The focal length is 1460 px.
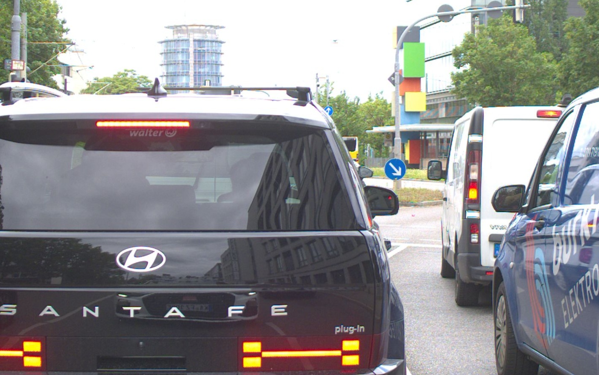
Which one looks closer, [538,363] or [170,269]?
[170,269]

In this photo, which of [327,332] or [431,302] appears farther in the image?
[431,302]

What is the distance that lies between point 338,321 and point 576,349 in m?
3.03

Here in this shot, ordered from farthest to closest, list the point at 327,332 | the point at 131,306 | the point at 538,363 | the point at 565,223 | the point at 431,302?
the point at 431,302
the point at 538,363
the point at 565,223
the point at 327,332
the point at 131,306

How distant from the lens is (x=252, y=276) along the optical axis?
495 centimetres

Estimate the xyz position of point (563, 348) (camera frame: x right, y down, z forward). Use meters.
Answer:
(1.42, 0.86, 7.92)

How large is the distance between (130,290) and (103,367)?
0.41 metres

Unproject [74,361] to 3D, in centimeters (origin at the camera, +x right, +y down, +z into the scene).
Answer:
(-75, 58, 488)

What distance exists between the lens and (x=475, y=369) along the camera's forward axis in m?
10.3

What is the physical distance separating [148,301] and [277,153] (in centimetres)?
66

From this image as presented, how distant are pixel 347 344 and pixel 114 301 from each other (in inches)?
31.0

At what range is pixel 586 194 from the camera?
25.1ft

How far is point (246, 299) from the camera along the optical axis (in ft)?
16.1

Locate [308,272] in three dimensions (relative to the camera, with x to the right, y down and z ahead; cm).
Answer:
(3, 29, 504)

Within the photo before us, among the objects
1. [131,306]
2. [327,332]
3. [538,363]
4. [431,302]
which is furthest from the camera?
[431,302]

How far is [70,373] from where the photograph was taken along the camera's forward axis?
485cm

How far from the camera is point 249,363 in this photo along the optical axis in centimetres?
490

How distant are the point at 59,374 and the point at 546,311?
13.8 feet

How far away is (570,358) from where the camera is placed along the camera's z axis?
7.63 m

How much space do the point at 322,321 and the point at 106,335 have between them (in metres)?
0.72

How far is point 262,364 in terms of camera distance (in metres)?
4.95

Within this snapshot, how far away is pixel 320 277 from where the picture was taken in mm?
5040

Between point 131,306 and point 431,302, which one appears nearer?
point 131,306
